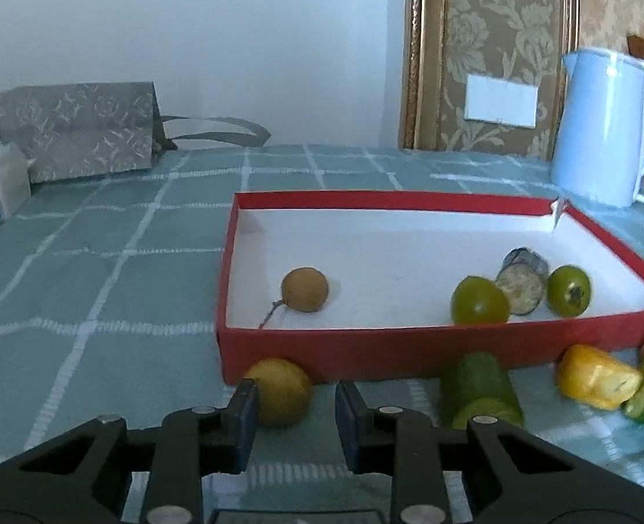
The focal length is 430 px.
Point 521,36 sits 721 mm from the camera.
The distance between the lens and point 574,428 is 174 mm.
As the crow flies, point 60,282 to point 574,428 is 333 mm.
The depth of point 537,68 is 754 mm.
Between point 312,453 and point 60,282, the lens is nearest to point 312,453.
